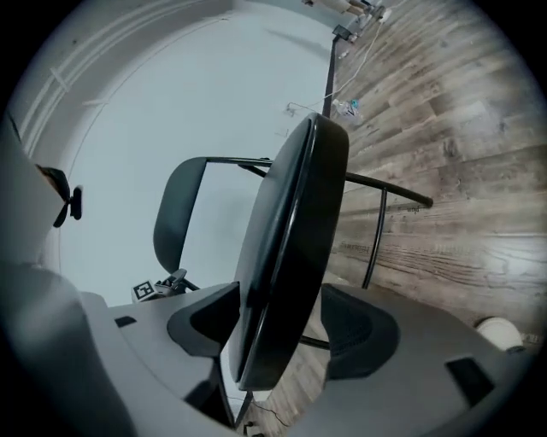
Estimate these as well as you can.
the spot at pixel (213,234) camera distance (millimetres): 667
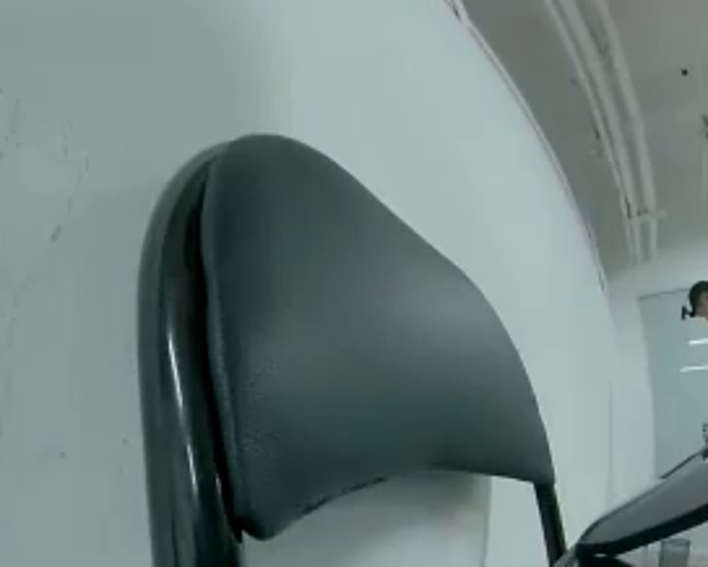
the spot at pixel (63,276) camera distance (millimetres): 134
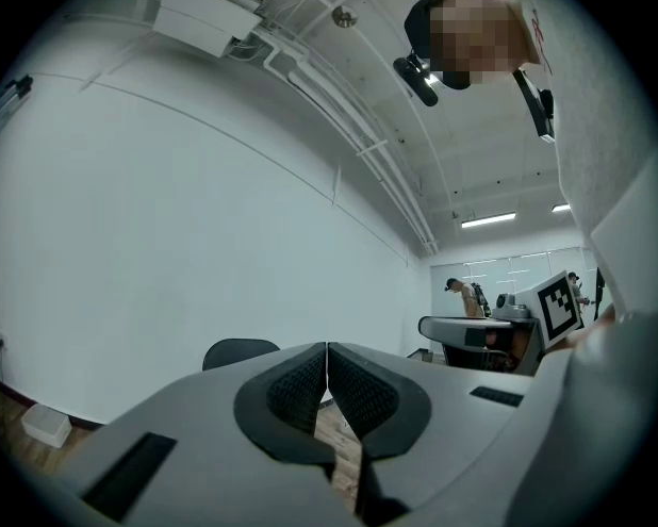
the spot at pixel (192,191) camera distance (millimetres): 688
